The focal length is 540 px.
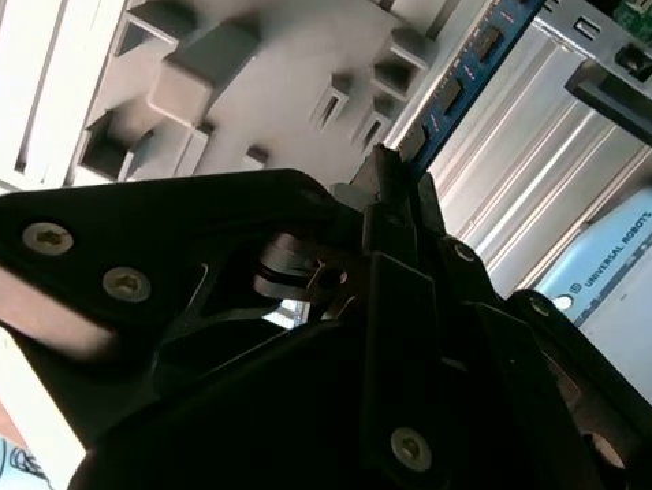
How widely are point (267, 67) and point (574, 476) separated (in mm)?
370

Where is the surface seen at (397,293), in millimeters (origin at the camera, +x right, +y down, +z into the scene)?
(13, 9, 96)

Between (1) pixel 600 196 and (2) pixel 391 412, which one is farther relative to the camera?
(1) pixel 600 196

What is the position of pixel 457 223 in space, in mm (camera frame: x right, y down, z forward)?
(114, -18, 463)

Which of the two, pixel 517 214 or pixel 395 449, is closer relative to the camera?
pixel 395 449

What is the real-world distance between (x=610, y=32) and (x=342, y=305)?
7.43 inches

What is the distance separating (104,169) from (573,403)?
1.274ft

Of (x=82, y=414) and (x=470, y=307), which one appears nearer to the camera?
(x=82, y=414)

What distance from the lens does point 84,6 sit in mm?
389

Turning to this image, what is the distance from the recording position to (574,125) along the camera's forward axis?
1.338ft

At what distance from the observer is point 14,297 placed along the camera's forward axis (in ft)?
0.248

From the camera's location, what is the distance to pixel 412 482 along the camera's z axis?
64 mm

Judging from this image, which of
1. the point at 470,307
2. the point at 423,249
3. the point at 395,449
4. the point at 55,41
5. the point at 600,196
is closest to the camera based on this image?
the point at 395,449

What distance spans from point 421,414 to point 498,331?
29mm

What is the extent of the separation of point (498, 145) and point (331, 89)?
0.469 ft

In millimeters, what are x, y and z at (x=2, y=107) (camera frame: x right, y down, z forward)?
(-257, -109, 438)

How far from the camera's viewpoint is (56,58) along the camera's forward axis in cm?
41.2

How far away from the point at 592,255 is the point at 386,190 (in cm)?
35.3

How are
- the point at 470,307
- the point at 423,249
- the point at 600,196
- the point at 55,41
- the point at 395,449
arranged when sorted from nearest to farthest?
the point at 395,449 < the point at 470,307 < the point at 423,249 < the point at 55,41 < the point at 600,196

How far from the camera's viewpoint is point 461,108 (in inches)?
5.96

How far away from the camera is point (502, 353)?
0.300 ft

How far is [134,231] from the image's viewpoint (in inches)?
3.47

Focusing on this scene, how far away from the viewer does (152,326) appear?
0.249 feet
